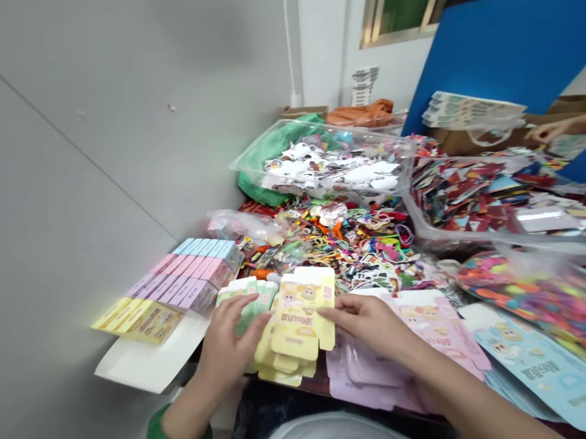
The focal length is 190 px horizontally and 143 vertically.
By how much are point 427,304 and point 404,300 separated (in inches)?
1.28

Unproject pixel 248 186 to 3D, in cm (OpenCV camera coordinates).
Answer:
(-16.5, -16.0, 69.4)

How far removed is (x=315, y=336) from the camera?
0.246 metres

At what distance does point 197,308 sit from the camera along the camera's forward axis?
32.9 cm

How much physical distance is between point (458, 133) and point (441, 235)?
0.828 metres

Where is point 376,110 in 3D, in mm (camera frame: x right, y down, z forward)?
(553, -964, 1349)

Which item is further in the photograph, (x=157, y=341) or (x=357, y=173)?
(x=357, y=173)

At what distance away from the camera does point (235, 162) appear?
1.748 ft

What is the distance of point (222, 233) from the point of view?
509 millimetres

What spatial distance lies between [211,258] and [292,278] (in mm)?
210

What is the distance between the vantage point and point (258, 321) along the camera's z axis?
0.794ft

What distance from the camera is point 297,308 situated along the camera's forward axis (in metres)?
0.274

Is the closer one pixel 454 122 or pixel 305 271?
pixel 305 271

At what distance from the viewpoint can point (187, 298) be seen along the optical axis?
323mm

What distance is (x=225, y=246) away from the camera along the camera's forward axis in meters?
0.441

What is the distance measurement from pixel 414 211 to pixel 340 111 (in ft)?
5.083

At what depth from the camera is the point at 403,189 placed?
0.475 m

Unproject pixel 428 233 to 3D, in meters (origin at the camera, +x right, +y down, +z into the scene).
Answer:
(0.265, 0.037, 0.393)

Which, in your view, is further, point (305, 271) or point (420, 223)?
point (420, 223)

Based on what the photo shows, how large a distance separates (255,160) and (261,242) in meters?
0.349

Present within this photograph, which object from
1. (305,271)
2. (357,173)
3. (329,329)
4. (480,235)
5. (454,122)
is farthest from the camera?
(454,122)

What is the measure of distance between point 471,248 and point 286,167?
0.531 metres

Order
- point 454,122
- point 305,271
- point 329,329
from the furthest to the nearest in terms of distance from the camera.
point 454,122 → point 305,271 → point 329,329
